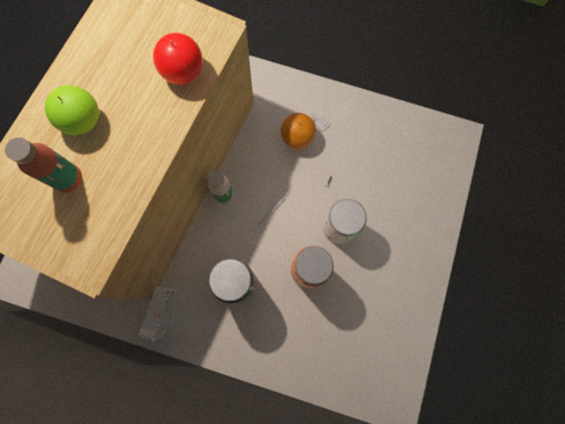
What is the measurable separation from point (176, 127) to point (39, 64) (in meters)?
1.676

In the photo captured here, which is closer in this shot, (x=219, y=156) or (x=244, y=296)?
(x=244, y=296)

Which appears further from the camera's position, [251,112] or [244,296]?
[251,112]

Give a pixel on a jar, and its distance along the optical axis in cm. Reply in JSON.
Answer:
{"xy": [312, 267], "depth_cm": 71.9}

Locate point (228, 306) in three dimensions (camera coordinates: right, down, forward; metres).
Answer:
(-0.112, 0.195, 0.837)

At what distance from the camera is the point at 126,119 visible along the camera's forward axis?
2.064 ft

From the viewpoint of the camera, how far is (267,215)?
87.4 cm

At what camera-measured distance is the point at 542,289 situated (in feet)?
5.602

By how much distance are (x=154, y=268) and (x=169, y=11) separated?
0.448 meters

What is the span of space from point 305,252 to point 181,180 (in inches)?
9.84

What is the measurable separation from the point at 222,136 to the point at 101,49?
0.256 metres

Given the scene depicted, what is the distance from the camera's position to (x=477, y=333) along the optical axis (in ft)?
5.459

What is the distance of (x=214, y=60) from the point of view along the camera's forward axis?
0.654 meters

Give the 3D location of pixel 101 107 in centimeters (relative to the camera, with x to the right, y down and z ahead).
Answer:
(-28.4, -16.4, 63.3)

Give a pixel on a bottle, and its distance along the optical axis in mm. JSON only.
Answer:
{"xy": [44, 164], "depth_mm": 518}

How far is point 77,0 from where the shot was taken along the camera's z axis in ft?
6.415

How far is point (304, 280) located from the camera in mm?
715

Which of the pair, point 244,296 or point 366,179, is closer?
point 244,296

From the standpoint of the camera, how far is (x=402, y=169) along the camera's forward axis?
2.979 ft
